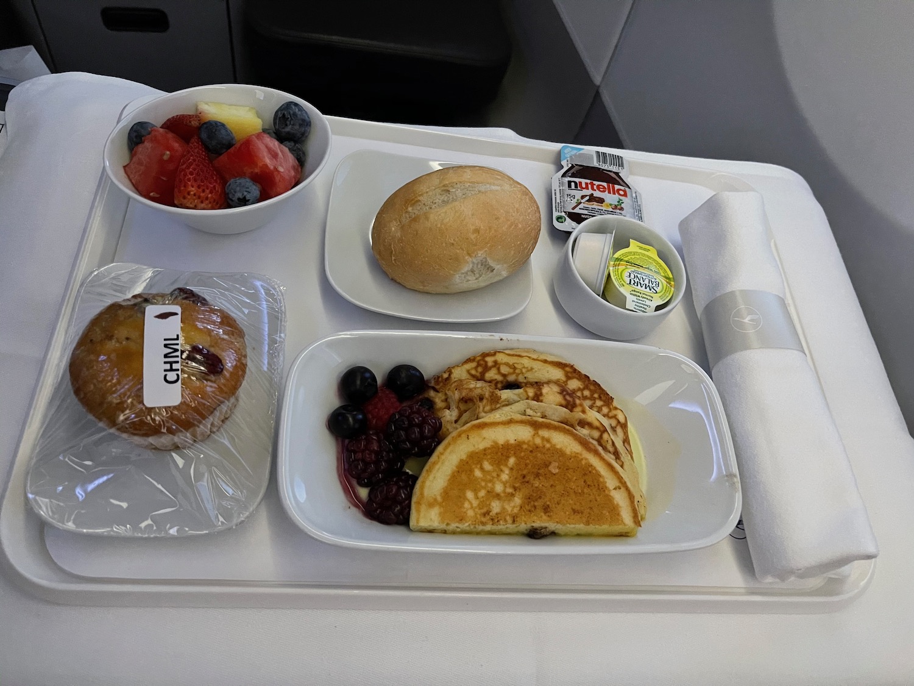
The white bowl of fruit appears at a camera distance of 37 centimeters.
The rolled white napkin lies at roughly 37 centimeters from the camera.
The camera is separated from the pancake at (x=523, y=483) by 33 centimeters.
The distance between the camera and the plastic wrap comes out to 32 centimeters.
Pixel (x=145, y=514) is at a depth of 31 centimeters.
The distance between the camera and pixel (x=334, y=283) comes out to 38 centimeters.
A string stretched from the pancake at (x=523, y=483) to the plastic wrap at (x=126, y=450) would measure 18 centimeters.
As the crow flies, the rolled white napkin at (x=772, y=403) to the white bowl of fruit at (x=219, y=155) is 32 centimeters.
